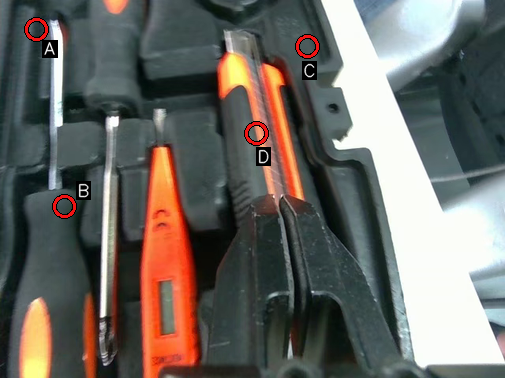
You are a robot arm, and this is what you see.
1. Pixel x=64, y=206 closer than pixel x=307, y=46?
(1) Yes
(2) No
(1) Yes
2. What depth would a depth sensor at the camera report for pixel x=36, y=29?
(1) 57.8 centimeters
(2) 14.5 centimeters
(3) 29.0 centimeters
(2) 14.5 centimeters
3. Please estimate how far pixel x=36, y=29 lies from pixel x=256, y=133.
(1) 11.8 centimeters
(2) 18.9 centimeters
(1) 11.8 centimeters
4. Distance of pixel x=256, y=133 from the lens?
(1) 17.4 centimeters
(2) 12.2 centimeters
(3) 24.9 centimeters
(2) 12.2 centimeters
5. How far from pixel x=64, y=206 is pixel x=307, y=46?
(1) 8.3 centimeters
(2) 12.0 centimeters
(2) 12.0 centimeters
